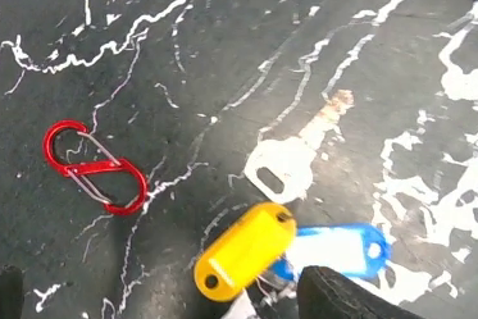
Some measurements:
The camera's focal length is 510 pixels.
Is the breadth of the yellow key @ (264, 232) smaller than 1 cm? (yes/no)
No.
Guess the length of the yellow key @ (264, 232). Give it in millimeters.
~48 mm.
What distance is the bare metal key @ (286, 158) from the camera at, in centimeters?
~20.6 cm.
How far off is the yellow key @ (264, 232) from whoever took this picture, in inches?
~8.0 in.
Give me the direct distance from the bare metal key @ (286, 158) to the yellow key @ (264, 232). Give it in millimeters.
~32 mm.
